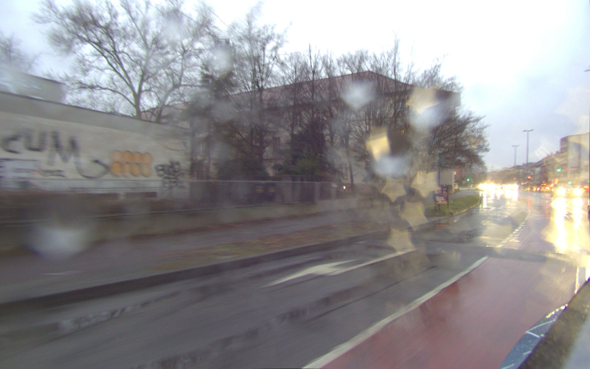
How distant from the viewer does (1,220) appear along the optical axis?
5.59 m

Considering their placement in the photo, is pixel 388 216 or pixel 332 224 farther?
pixel 388 216

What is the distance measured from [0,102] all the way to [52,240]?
12.2m

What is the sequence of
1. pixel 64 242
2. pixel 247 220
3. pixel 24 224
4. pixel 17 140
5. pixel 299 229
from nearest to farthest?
pixel 24 224, pixel 64 242, pixel 299 229, pixel 247 220, pixel 17 140

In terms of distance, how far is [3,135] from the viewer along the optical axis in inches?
545

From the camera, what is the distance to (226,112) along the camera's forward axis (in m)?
10.1

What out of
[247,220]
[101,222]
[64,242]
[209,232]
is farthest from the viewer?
[247,220]

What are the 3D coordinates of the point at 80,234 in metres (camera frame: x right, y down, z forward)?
(-4.39, 1.08, 6.38)

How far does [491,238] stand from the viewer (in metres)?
8.11

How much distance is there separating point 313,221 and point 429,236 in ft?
11.9

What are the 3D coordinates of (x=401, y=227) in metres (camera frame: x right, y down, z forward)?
(3.78, 1.52, 10.44)

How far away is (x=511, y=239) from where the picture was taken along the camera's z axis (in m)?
8.13

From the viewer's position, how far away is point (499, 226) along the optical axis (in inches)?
415

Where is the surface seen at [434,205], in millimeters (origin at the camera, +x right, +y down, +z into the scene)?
(8389, 1387, 17809)

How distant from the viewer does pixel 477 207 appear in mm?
19344

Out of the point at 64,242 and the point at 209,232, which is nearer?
the point at 64,242

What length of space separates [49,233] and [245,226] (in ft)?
15.2

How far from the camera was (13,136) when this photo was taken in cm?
1416

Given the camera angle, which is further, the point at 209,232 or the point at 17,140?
the point at 17,140

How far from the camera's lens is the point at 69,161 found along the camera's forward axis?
16.1 meters

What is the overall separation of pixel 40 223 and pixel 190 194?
13.8 feet

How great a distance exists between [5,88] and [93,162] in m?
5.02

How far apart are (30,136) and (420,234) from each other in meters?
17.7
